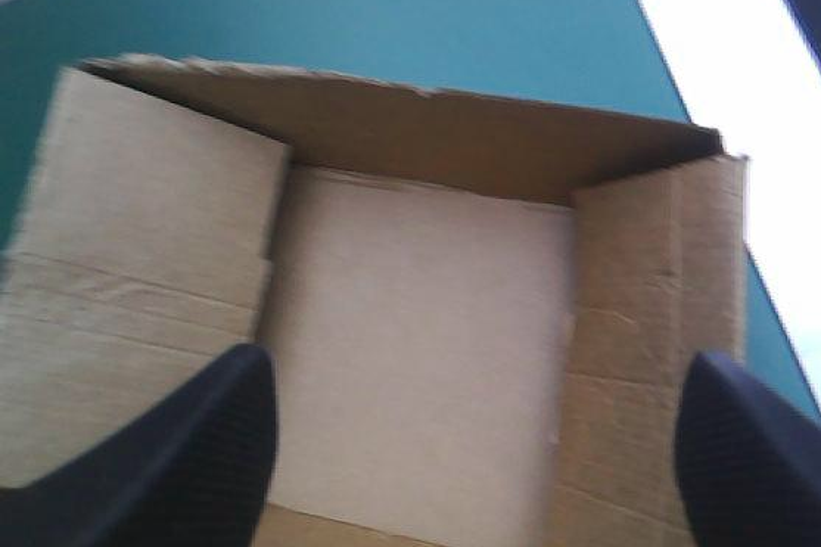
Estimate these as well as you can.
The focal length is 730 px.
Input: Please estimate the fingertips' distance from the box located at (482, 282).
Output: It measures 244 millimeters.
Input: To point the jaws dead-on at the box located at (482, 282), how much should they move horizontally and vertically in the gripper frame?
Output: It's 4 millimeters to the right and 91 millimeters down.
